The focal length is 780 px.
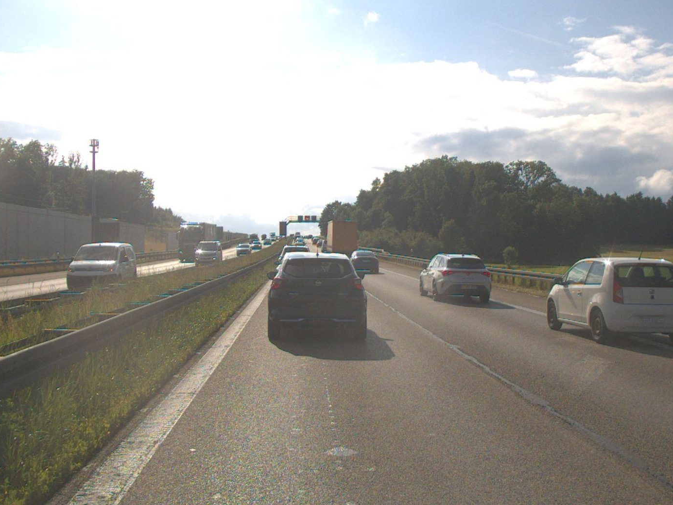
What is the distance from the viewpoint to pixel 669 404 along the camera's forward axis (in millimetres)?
8284

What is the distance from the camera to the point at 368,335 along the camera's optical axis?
1358 centimetres

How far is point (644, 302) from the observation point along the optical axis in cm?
1351

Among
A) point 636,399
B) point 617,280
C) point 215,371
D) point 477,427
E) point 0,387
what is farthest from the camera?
point 617,280

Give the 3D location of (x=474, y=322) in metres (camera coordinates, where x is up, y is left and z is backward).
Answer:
(-1.47, -3.03, -17.34)

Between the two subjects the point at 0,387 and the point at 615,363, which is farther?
the point at 615,363

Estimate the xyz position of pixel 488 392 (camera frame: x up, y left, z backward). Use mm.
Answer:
(-1479, -1676, -8693)

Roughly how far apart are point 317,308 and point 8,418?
7822 mm

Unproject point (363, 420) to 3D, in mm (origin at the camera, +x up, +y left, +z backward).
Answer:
(-1484, -253, -7300)

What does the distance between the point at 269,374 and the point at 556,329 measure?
26.9 ft

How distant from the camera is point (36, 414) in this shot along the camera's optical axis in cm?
583

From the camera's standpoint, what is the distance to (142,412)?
7391mm

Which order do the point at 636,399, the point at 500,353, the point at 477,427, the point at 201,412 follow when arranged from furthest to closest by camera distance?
1. the point at 500,353
2. the point at 636,399
3. the point at 201,412
4. the point at 477,427

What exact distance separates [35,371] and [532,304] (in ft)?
62.7

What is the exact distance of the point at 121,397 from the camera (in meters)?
7.48

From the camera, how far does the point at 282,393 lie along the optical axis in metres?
8.44

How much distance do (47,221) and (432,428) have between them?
75583mm

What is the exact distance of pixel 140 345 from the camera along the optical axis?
9.64 metres

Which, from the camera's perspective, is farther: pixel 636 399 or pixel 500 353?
pixel 500 353

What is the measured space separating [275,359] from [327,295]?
2292mm

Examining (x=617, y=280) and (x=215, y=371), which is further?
(x=617, y=280)

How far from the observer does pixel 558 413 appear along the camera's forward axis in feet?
24.8

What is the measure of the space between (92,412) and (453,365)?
5.44 m
